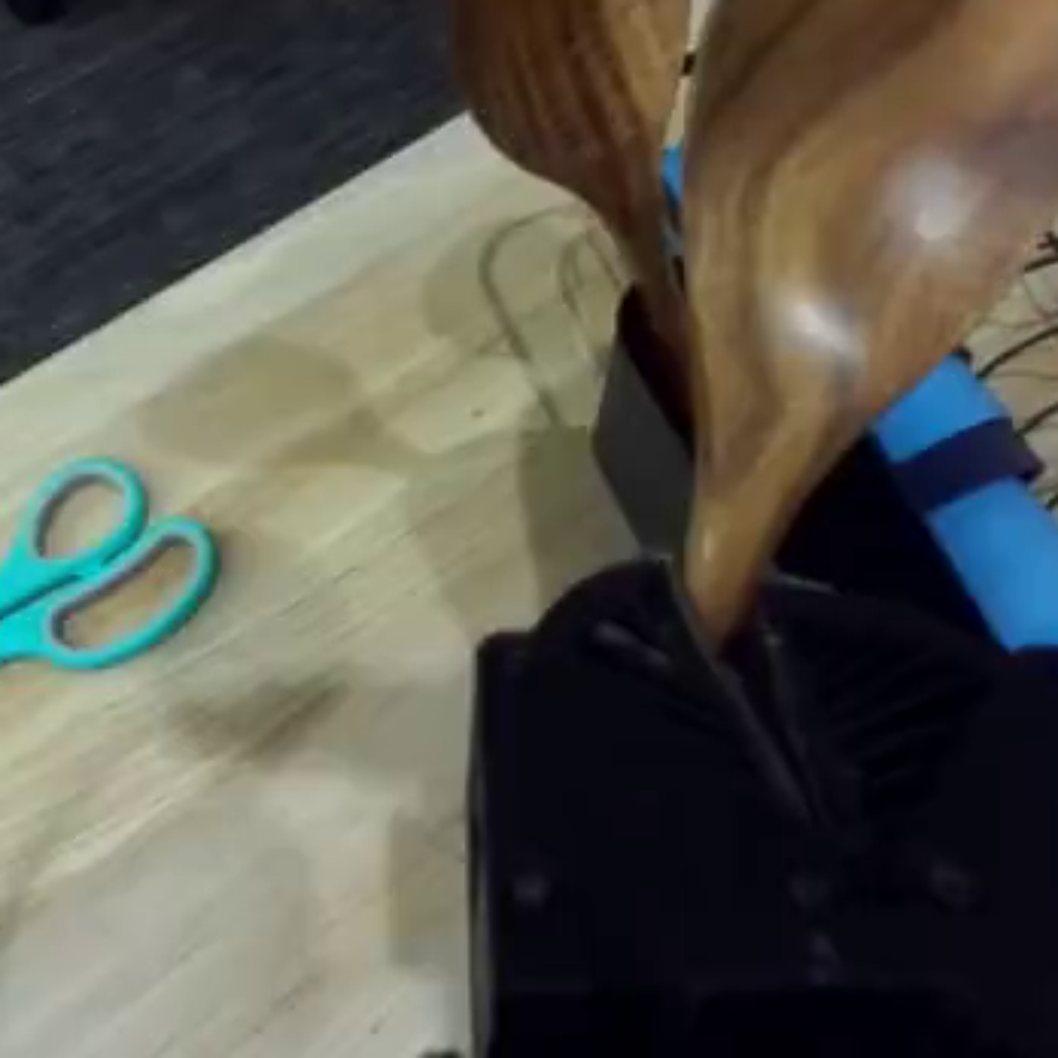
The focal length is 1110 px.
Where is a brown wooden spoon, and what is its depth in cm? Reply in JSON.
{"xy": [901, 74], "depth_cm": 17.4}
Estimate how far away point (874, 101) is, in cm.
17.5
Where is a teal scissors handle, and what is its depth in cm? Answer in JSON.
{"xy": [1, 618], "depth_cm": 40.5}
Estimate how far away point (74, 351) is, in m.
0.457
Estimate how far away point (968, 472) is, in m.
0.362
